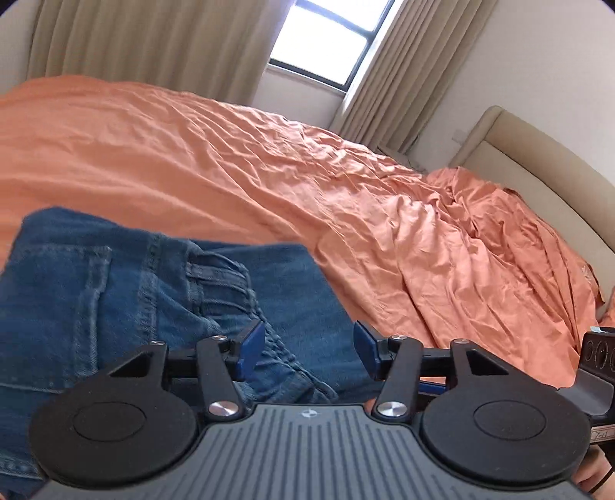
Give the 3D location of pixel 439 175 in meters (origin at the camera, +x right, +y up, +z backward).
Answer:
(0.623, 0.399, -1.258)

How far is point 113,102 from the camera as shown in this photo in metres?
0.522

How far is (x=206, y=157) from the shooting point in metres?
0.478

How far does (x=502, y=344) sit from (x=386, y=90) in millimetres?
1620

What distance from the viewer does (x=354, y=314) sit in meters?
0.356

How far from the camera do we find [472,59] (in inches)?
55.11

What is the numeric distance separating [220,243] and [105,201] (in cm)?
16.7

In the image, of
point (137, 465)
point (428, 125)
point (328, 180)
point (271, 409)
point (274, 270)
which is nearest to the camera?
point (137, 465)

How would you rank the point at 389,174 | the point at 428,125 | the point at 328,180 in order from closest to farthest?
the point at 328,180 < the point at 389,174 < the point at 428,125

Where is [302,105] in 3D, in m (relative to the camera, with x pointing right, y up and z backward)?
(-0.064, 0.957, -1.622)

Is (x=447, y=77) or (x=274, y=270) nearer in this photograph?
(x=274, y=270)

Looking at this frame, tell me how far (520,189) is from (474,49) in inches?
45.15

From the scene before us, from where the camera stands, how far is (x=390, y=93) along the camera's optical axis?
1534mm

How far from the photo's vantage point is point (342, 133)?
1.671 metres

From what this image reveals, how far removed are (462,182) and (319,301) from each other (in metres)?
1.150

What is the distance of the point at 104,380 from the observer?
60 millimetres

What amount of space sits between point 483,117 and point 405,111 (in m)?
0.552

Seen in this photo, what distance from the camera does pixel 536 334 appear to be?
567 millimetres

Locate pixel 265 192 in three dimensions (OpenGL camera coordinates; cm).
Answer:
(-7.8, 10.9, -46.7)

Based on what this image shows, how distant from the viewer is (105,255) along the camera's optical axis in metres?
0.234

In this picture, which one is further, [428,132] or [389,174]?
[428,132]

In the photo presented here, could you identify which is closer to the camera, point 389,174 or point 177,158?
point 177,158

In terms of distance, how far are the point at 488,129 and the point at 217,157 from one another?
60.96 inches
